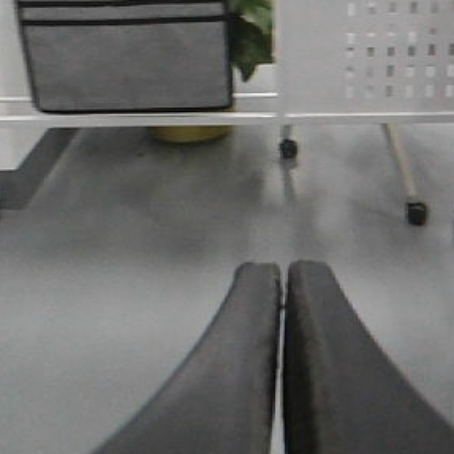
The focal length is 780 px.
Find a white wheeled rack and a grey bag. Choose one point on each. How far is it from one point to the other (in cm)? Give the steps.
White wheeled rack: at (399, 21), depth ≈ 150.3 cm
Grey bag: at (117, 37), depth ≈ 151.8 cm
Difference across the image ≈ 54.4 cm
Depth difference = 151.8 - 150.3 = 1.5 cm
Distance = sqrt(difference across the image^2 + depth difference^2) = sqrt(54.4^2 + 1.5^2) = 54.4 cm
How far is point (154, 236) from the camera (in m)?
1.960
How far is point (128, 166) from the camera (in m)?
2.341
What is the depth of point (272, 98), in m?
1.647
